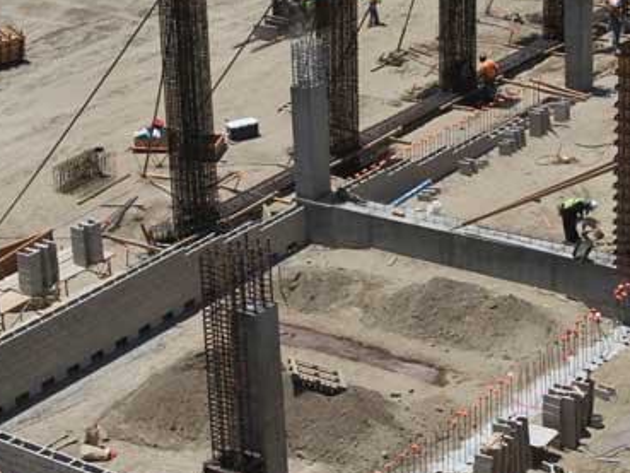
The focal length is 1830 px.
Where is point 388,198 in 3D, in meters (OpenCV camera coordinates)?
(1.18, -0.60, 29.29)

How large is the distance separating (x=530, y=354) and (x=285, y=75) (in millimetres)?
12533

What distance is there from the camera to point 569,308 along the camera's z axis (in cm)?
2565

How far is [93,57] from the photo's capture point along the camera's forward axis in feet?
123

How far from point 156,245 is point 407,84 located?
8.84 metres

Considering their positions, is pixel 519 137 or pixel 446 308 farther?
pixel 519 137

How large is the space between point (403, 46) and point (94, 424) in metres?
15.8

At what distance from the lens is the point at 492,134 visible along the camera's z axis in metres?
31.5

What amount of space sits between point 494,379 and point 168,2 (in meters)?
8.14

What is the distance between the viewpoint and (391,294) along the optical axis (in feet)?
86.1

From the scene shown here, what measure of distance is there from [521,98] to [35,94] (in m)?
9.38

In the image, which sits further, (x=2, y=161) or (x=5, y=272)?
(x=2, y=161)

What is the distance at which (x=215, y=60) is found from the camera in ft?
121

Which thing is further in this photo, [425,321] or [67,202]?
[67,202]

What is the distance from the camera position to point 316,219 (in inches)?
1112

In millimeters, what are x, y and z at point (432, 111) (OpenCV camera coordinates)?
(2131, -2254, 32929)

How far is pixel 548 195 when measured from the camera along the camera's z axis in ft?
96.5

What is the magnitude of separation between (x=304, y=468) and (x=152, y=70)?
15.7 m

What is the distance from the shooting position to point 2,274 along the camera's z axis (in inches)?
1066

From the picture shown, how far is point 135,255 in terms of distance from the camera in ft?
90.6

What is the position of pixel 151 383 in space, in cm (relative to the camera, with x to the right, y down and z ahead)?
(-212, 190, 2396)
